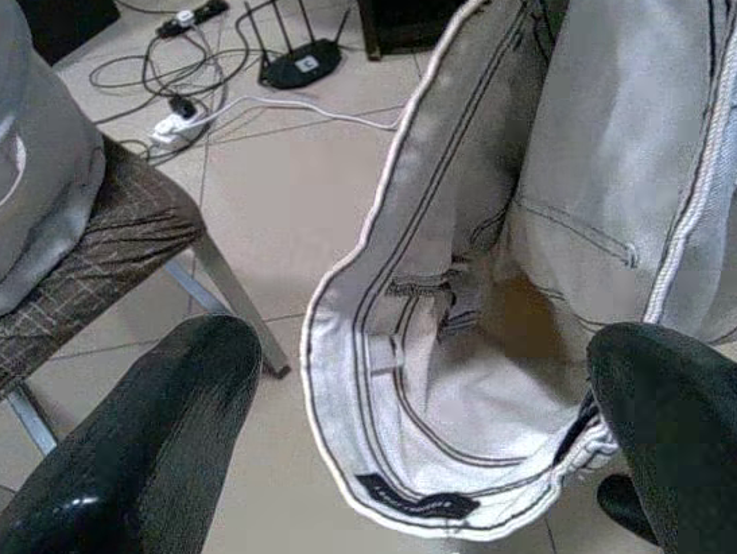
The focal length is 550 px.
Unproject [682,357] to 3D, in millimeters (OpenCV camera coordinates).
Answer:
(46, 12, 79)

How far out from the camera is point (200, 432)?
0.08m

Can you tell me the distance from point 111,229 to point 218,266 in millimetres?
144

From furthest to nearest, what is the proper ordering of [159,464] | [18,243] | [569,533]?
[569,533]
[18,243]
[159,464]

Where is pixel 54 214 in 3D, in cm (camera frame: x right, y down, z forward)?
(-33.7, -6.6, 59.7)

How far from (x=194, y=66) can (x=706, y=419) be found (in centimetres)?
167.6

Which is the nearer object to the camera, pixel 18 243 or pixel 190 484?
pixel 190 484

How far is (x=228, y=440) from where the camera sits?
92 millimetres

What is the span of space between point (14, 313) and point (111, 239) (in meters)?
0.12

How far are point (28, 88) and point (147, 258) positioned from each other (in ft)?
0.65

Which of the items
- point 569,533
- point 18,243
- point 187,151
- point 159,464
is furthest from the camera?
point 187,151

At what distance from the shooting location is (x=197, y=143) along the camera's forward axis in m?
1.35

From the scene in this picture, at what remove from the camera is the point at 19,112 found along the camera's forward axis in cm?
52.5

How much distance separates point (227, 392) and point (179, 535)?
2.3 centimetres

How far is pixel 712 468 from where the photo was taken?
6.8 centimetres

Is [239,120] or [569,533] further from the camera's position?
[239,120]

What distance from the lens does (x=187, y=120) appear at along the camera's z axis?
1.36 m

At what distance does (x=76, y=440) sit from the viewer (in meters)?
0.06

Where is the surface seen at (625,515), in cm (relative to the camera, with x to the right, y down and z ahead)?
(35.8, 33.2, 74.5)

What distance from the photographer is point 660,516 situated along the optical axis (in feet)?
0.26

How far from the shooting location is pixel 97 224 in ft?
2.04

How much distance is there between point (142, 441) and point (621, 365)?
0.07 m

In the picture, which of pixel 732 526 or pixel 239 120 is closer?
pixel 732 526
